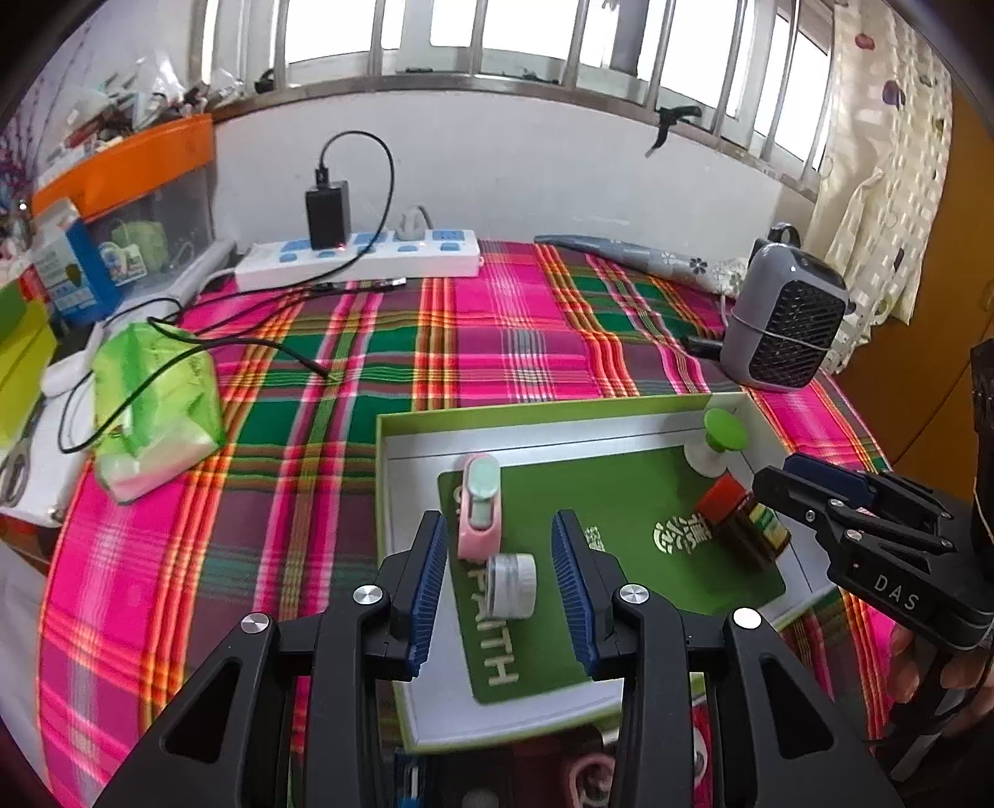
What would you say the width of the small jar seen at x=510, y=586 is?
19 millimetres.
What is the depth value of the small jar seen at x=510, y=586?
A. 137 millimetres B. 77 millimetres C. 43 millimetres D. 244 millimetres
A.
